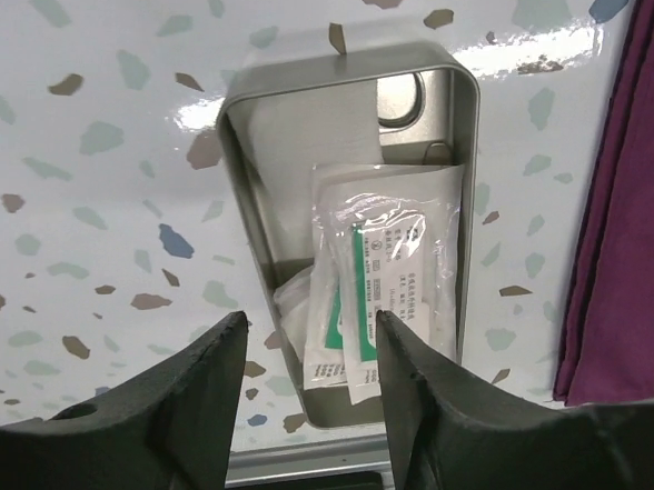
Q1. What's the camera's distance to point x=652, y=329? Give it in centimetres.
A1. 24.5 cm.

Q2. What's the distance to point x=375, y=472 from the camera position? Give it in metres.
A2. 0.350 m.

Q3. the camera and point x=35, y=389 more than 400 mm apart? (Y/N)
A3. N.

